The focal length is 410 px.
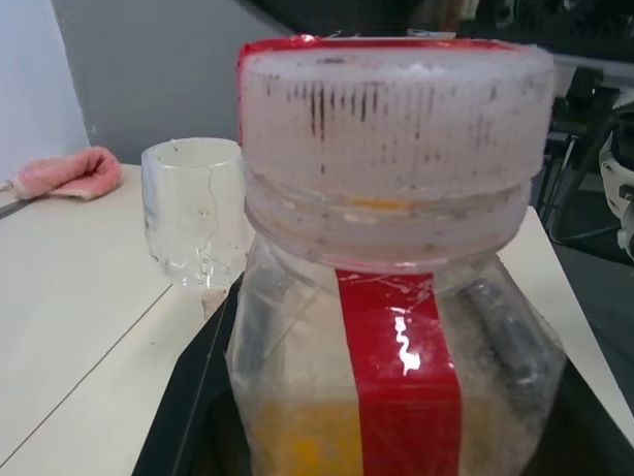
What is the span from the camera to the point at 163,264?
0.826ft

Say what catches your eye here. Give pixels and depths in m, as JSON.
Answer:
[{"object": "pink cloth", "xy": [63, 175], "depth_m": 0.627}]

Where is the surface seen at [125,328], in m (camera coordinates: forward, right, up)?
(0.359, -0.166, -0.079)

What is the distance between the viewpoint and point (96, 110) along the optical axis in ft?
2.650

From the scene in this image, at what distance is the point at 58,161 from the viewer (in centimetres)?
64.9

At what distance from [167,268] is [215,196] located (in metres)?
0.057

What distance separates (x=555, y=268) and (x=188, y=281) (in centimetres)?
38.4

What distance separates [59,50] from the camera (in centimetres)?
74.4

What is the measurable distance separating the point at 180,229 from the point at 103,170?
49.0 cm

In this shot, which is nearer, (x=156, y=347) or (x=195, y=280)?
(x=195, y=280)

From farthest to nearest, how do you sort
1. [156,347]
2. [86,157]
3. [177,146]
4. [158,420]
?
1. [86,157]
2. [156,347]
3. [177,146]
4. [158,420]

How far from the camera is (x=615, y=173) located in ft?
0.827

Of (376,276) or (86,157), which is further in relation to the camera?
(86,157)

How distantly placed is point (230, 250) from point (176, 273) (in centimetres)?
3.6

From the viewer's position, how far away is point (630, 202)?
0.250 metres

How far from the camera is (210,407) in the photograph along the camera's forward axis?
0.060 m

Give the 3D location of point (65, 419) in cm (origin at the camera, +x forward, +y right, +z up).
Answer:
(28.0, -17.0, -12.4)

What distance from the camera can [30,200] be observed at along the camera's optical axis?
1.984 feet
